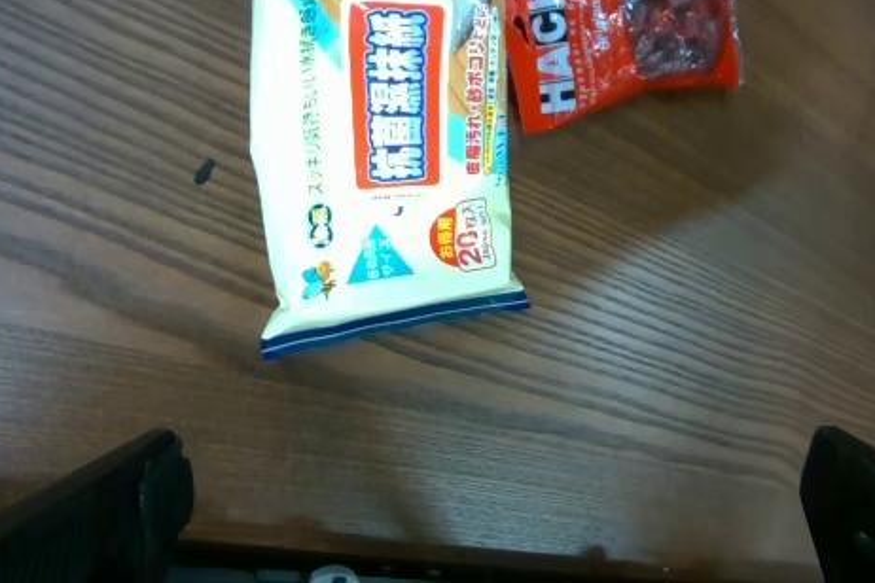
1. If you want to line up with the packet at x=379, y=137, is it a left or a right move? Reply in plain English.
Pretty sure it's left.
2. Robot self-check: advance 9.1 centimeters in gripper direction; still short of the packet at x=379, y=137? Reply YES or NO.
YES.
